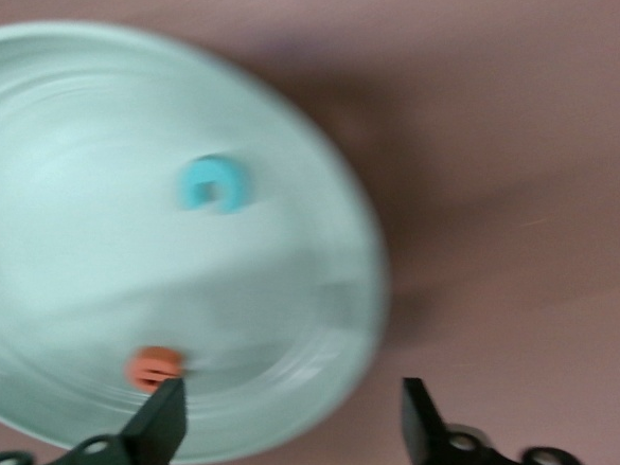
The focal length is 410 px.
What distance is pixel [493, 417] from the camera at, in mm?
225 millimeters
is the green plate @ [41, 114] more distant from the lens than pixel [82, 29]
yes
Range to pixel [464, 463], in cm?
9.8 centimeters
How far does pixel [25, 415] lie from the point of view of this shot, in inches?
7.8 inches
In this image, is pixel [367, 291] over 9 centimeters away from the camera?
yes
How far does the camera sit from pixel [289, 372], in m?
0.193 meters
